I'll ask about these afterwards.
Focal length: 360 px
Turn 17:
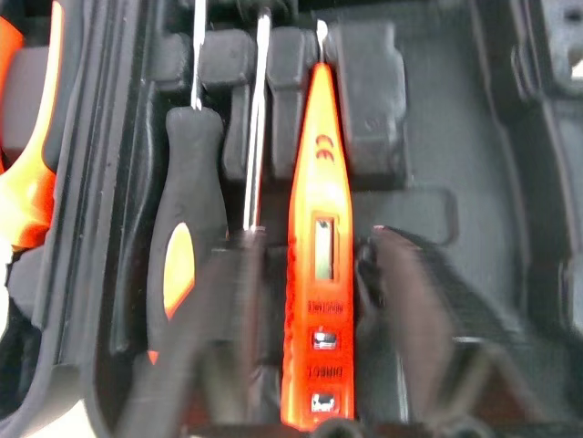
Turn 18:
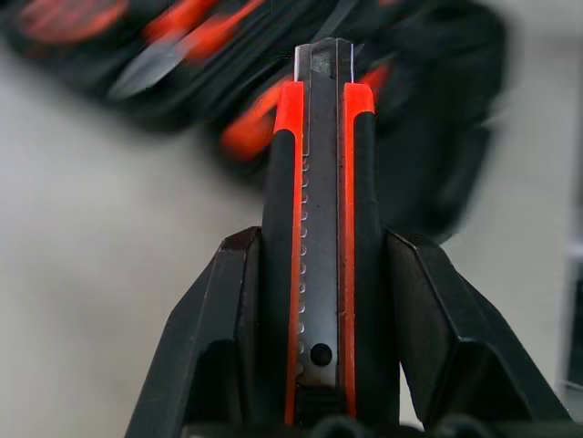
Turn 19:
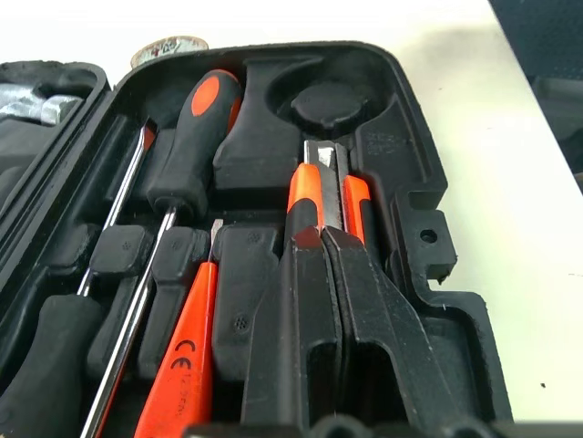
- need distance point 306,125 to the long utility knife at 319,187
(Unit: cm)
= 4.6
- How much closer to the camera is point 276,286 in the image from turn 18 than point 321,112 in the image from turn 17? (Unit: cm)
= 2.5
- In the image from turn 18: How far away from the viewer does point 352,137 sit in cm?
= 10.0
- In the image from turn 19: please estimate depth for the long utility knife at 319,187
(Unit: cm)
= 12.5
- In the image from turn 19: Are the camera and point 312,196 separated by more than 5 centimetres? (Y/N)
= Y.
